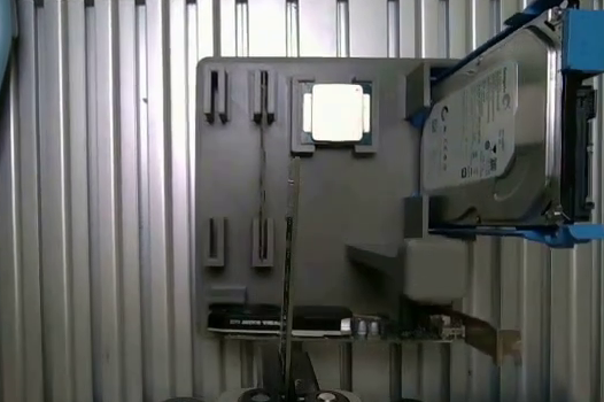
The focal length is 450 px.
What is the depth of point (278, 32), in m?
0.35
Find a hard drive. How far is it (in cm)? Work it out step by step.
Pixel: (505, 162)
Edge pixels: (508, 37), (508, 224)
Size in the image = 224 - 37 = 187 px
Physical size ≈ 9.7 cm
Distance from the camera = focal length × physical size / size in the image = 450 × 9.7 / 187 = 23.3 cm
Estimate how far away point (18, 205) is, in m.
0.36
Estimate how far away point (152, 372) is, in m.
0.36
